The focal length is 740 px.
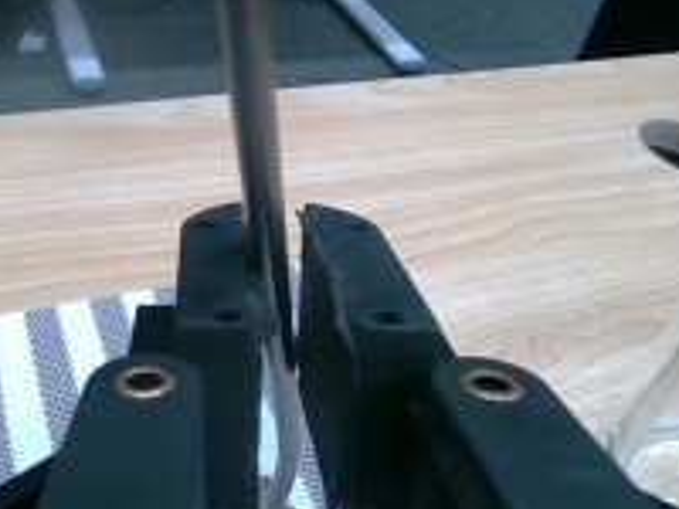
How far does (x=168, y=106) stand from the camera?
0.340 meters

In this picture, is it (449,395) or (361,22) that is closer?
(449,395)

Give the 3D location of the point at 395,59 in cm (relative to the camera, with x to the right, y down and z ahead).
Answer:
(12.1, -44.6, 171.6)

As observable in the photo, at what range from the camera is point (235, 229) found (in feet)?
0.348

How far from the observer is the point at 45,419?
211 millimetres

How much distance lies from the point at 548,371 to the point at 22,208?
20.3 cm

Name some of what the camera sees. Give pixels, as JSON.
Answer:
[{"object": "metal fork", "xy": [252, 110]}]

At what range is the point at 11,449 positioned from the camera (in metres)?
0.201

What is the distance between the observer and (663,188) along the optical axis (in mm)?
382

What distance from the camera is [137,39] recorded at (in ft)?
5.163

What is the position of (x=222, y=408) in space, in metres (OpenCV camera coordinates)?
(-0.013, 0.017, 0.080)

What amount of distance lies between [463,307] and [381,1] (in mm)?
1830

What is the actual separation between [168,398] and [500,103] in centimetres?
36.8

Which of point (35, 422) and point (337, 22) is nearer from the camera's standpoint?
point (35, 422)

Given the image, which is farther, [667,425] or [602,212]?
[602,212]

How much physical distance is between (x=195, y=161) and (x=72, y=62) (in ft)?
4.036

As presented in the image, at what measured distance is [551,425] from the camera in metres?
0.070

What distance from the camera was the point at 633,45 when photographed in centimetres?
146.1
